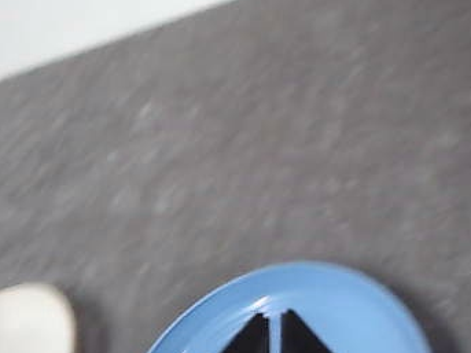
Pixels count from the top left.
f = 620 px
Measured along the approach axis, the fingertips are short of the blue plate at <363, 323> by 19.9 cm.
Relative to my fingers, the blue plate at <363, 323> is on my right.
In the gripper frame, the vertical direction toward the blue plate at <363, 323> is down.
